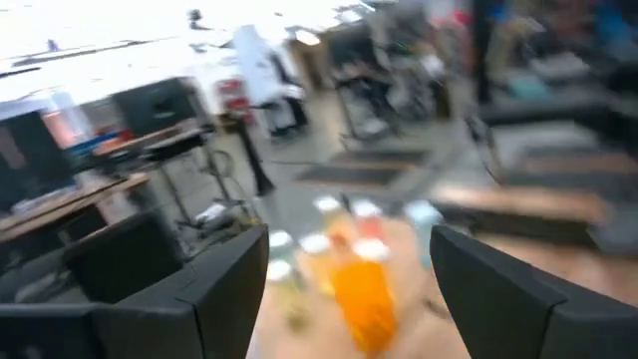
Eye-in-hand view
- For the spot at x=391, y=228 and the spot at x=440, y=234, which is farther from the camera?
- The spot at x=391, y=228.
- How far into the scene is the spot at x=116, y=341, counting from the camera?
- Approximately 1.5 in.
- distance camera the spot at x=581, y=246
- Approximately 18.7 in.
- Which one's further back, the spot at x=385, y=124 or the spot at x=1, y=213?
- The spot at x=385, y=124.
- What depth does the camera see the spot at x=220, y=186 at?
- Approximately 135.5 in.
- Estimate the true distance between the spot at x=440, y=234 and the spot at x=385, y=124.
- Approximately 176.9 in.
